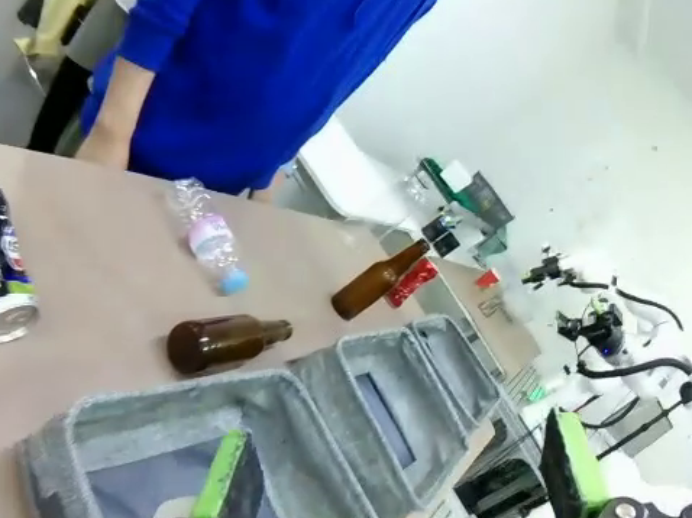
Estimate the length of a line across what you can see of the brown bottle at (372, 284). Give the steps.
Physical span ≈ 19.3 cm
Endpoints: (336, 311), (428, 243)
Span in pixels = √((428 - 336)² + (311 - 243)²) = 114 px
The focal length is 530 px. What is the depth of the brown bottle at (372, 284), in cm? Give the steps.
Distance = focal length · physical span / span in pixels = 530 · 19.3 / 114 = 89.7 cm
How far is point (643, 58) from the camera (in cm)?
273.0
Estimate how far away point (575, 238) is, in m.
3.117
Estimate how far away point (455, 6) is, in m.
2.054
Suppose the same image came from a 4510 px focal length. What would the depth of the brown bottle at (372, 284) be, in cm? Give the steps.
Distance = focal length · physical span / span in pixels = 4510 · 19.3 / 114 = 763.5 cm
